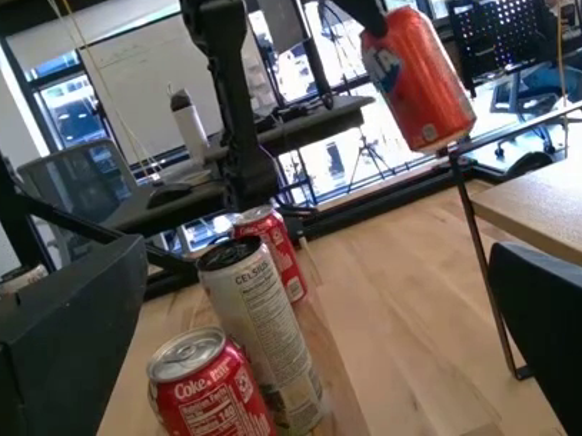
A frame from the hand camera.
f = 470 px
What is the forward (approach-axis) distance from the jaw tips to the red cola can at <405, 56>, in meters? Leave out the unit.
0.301

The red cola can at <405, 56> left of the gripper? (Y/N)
N

